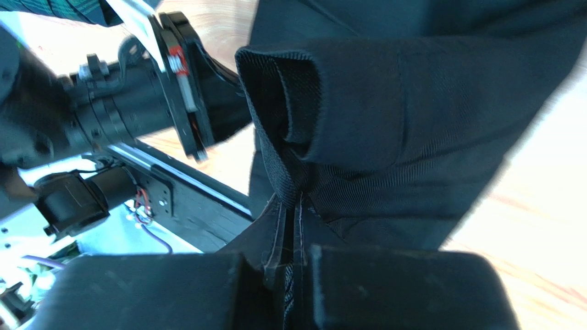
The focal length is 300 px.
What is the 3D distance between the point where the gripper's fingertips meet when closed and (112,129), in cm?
14.0

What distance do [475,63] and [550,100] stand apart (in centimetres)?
7.6

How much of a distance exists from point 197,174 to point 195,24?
0.669ft

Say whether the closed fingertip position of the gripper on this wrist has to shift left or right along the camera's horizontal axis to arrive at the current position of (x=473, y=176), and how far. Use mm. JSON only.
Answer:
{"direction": "right", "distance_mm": 144}

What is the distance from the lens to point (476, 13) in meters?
0.196

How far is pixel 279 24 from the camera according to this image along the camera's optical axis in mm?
269

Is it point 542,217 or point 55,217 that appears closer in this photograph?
point 542,217

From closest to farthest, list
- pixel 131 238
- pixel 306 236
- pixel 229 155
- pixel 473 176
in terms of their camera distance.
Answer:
1. pixel 306 236
2. pixel 473 176
3. pixel 229 155
4. pixel 131 238

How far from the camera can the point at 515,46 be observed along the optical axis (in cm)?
18.1

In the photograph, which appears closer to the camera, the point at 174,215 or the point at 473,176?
the point at 473,176

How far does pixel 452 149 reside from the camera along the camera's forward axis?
0.644ft

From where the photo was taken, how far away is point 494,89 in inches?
6.87

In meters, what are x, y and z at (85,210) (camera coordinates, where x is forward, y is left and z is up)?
(0.407, 0.283, -0.064)

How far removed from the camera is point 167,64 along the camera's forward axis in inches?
7.38

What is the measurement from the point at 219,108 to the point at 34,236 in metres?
0.308

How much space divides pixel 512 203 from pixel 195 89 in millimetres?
261

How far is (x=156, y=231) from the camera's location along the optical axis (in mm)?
552

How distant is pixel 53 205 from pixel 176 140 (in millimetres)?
175

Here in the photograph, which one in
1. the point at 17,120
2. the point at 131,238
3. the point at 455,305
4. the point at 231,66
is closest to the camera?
the point at 455,305

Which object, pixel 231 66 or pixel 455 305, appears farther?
pixel 231 66

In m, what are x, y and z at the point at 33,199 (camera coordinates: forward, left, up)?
(0.214, 0.187, -0.026)

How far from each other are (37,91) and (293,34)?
194 millimetres

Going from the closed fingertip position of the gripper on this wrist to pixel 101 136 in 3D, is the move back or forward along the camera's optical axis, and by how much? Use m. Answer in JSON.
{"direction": "forward", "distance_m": 0.054}

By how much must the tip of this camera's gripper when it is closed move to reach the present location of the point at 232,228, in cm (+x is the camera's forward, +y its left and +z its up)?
(28.1, 8.3, -7.6)

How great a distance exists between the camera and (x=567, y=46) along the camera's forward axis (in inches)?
7.09

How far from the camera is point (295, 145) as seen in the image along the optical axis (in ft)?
0.465

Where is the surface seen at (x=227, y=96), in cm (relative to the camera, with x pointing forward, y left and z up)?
(24.0, 5.0, 5.5)
